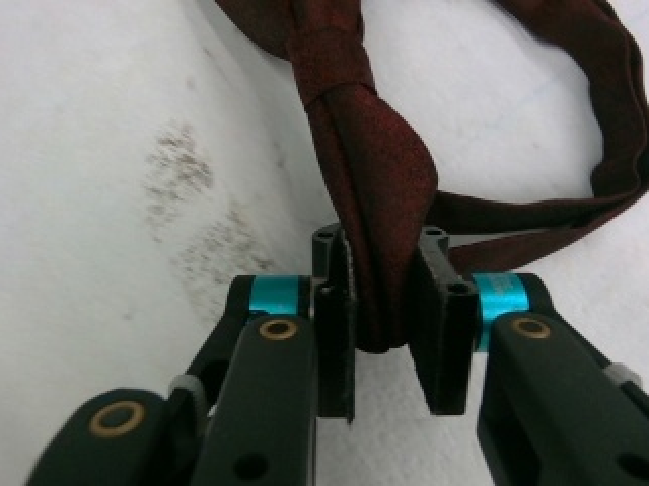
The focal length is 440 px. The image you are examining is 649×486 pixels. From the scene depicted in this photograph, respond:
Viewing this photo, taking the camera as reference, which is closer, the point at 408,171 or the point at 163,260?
the point at 408,171

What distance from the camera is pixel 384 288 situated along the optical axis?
0.087 meters

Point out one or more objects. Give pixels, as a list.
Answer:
- bow tie (378, 152)

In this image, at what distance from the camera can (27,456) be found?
10.4 cm

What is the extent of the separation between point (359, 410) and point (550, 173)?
0.276ft

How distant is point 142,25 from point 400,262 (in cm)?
10.0

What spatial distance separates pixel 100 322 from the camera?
0.361ft

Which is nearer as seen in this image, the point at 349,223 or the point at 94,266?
the point at 349,223

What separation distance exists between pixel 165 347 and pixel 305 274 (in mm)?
39

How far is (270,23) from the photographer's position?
0.365ft

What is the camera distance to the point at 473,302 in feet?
0.237

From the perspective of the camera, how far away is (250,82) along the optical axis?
123mm

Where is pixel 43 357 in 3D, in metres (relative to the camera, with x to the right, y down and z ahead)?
(-0.068, 0.028, 0.108)

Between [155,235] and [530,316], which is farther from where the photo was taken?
[155,235]

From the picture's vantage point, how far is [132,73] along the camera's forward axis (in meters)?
0.121

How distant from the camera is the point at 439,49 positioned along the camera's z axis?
0.129 m

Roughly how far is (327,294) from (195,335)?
0.048 meters

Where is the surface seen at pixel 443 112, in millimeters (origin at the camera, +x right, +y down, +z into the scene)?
(34, -37, 125)
